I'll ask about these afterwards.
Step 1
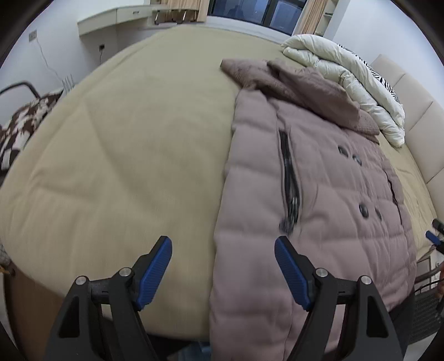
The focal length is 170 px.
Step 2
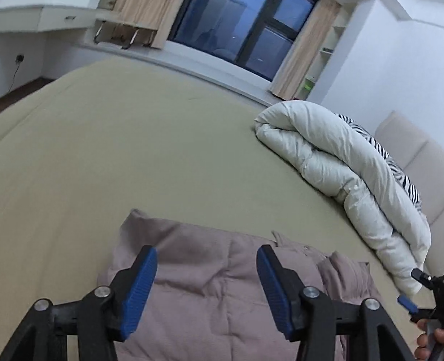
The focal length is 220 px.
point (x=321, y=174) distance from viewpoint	708 millimetres
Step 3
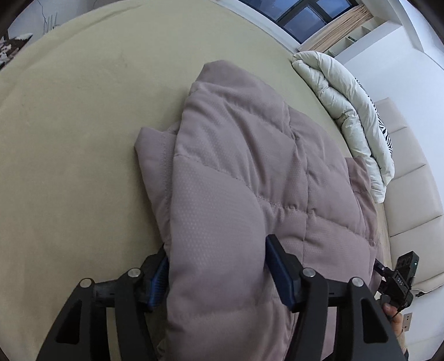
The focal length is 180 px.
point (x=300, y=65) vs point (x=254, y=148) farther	Point (x=300, y=65)
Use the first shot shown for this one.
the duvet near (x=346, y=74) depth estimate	537 millimetres
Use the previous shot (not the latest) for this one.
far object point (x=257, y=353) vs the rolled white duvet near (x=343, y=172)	The rolled white duvet near (x=343, y=172)
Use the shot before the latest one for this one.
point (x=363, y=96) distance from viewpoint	1833 millimetres
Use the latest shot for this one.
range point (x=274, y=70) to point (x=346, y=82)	492 millimetres
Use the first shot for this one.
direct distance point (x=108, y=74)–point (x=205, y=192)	404 millimetres
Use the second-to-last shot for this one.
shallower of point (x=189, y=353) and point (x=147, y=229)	Point (x=189, y=353)
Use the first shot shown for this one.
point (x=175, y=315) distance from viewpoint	120 millimetres
